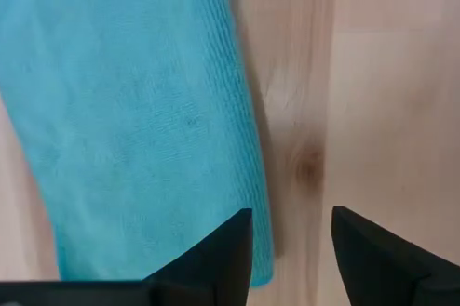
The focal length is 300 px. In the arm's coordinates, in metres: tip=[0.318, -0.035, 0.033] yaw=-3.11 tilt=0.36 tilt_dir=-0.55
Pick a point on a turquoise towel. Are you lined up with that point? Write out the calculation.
Turquoise towel: pixel (117, 68)
Going straight down, the gripper lands at: (308, 194)
Gap right in the image ~ -0.101 m
Gap up in the image ~ 0.064 m
Image right, in the arm's axes = (cos(yaw), sin(yaw)) = (cos(-3.11), sin(-3.11)) = (-1.000, -0.032)
Image up, in the arm's axes = (-sin(yaw), cos(yaw)) = (0.032, -1.000)
Move = gap right * image right + gap up * image up = -0.101 * (-1.000, -0.032) + 0.064 * (0.032, -1.000) = (0.103, -0.061) m
Target = tip + move = (0.318, -0.035) + (0.103, -0.061) = (0.421, -0.096) m
Length of the move = sqrt(0.103**2 + (-0.061)**2) = 0.120 m
Lined up (within 0.02 m)? 0.120 >= 0.02, so no
